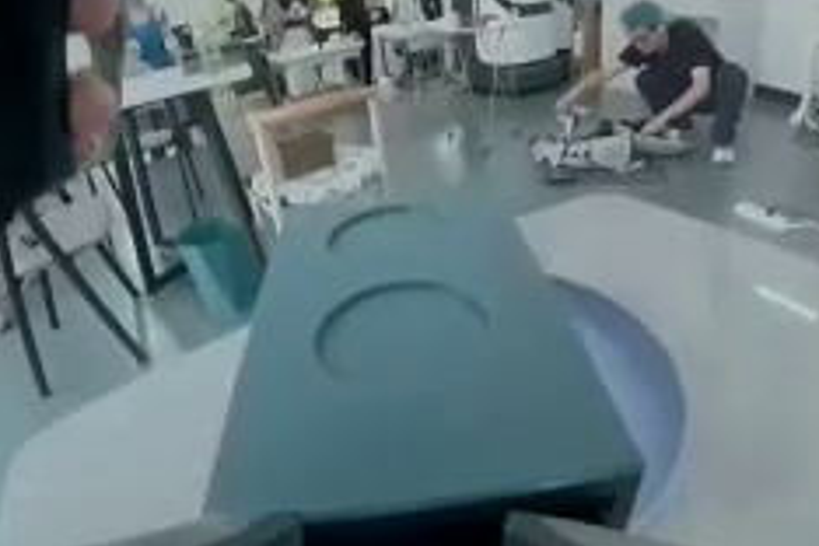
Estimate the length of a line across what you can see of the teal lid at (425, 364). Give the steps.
Physical size ≈ 15.2 cm
Edges: (239, 369), (593, 360)
Size in the image = √((593 − 239)² + (369 − 360)²) = 354 px
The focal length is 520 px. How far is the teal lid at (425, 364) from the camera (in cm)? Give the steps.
Depth = focal length × physical size / size in the image = 520 × 15.2 / 354 = 22.3 cm
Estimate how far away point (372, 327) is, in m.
0.244
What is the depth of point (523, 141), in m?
3.191
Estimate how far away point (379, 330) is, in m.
0.240
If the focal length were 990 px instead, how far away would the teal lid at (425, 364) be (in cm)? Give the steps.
Depth = focal length × physical size / size in the image = 990 × 15.2 / 354 = 42.5 cm
